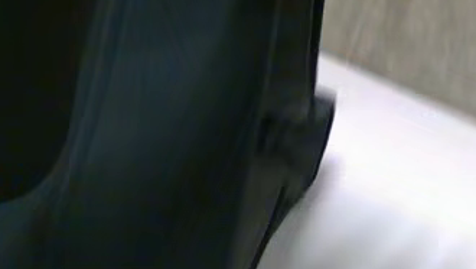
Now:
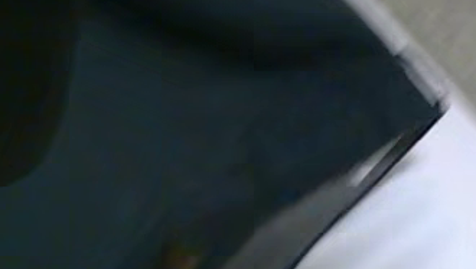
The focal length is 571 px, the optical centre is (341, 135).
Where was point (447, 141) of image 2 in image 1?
out of view
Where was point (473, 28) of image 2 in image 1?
out of view
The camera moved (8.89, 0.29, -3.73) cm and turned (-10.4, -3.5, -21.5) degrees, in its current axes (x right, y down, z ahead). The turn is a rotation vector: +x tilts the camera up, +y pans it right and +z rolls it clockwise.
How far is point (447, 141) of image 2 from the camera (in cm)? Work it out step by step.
In image 1: out of view, so can't triangulate
Estimated depth ≈ 57.3 cm
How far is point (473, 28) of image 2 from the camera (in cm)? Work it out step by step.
In image 1: out of view, so can't triangulate
Estimated depth ≈ 62.0 cm
